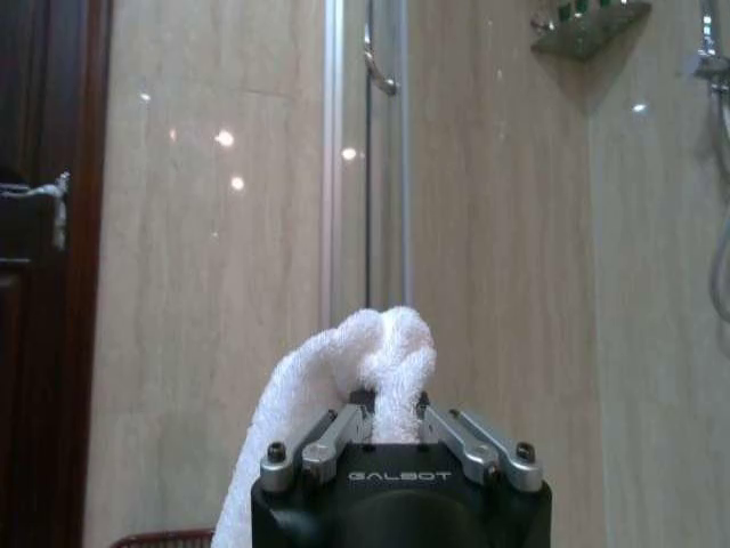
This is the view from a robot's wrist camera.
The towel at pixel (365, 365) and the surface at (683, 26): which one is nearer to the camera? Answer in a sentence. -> Of the towel at pixel (365, 365) and the surface at (683, 26), the one in front from the camera's view is the towel at pixel (365, 365).
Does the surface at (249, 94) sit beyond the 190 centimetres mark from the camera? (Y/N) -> N
